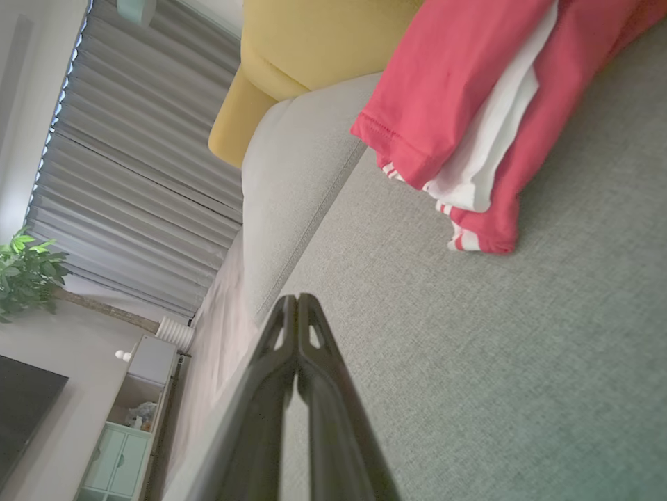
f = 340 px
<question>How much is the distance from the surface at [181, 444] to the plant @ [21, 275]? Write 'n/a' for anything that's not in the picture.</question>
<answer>About 2.05 m.</answer>
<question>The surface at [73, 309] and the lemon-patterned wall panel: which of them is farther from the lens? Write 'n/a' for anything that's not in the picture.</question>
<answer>n/a</answer>
